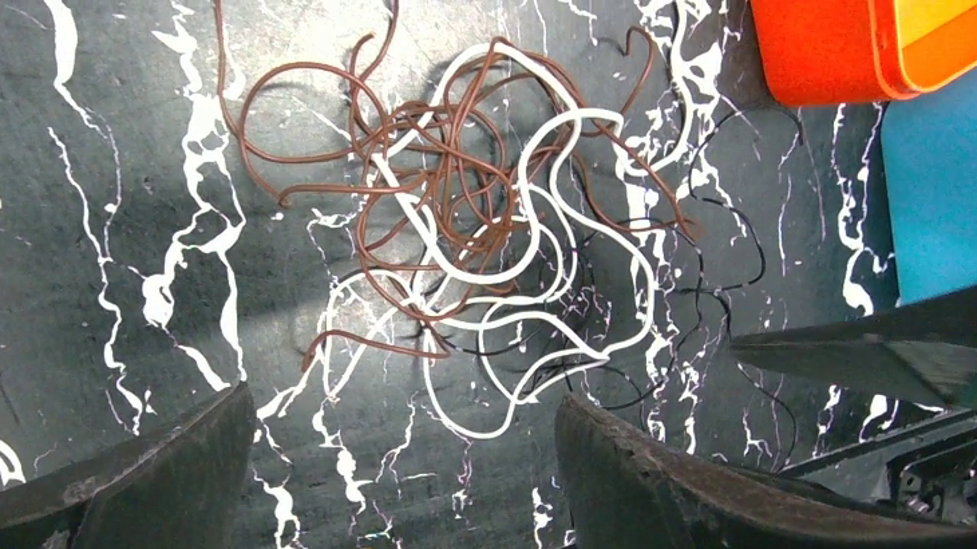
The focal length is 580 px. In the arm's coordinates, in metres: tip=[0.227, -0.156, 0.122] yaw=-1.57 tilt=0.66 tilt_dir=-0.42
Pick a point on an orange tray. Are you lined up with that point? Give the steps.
Orange tray: at (850, 50)
Going straight down, the gripper lands at: (327, 301)
Gap right in the picture: about 0.208 m
Gap up in the picture: about 0.102 m
Picture right, in the arm's axes = (cos(yaw), sin(yaw)) = (cos(-1.57), sin(-1.57)) = (0.001, -1.000)
Picture up, in the arm's axes = (-sin(yaw), cos(yaw)) = (1.000, 0.001)
Move = gap right * picture right + gap up * picture up = 0.208 * (0.001, -1.000) + 0.102 * (1.000, 0.001) = (0.102, -0.208) m
New position = tip + move = (0.227, -0.156) + (0.102, -0.208) = (0.329, -0.364) m
Distance to move = sqrt(0.102^2 + (-0.208)^2) = 0.232 m
Lined up (within 0.02 m)? 0.232 >= 0.02, so no
